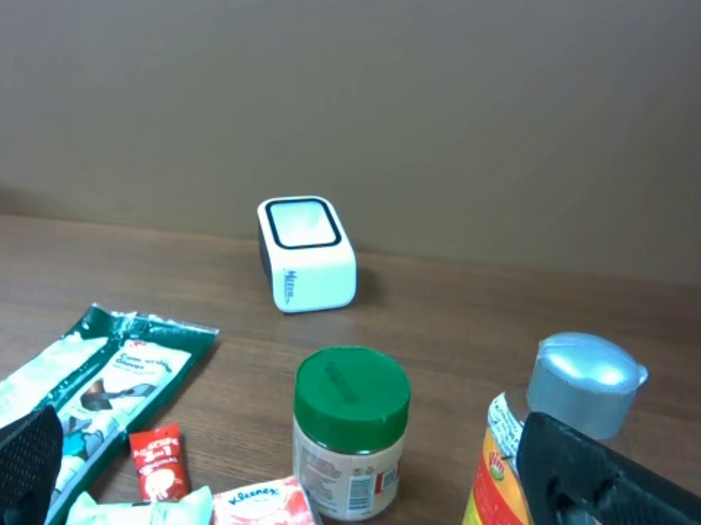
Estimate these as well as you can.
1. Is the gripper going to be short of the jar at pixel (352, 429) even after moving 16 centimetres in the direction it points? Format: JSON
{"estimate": false}
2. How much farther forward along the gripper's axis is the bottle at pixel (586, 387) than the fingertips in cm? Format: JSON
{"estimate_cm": 6.4}
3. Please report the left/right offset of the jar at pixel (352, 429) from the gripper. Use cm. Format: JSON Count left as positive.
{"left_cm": -3.2}
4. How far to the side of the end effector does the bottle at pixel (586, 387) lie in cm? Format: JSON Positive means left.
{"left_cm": -10.6}
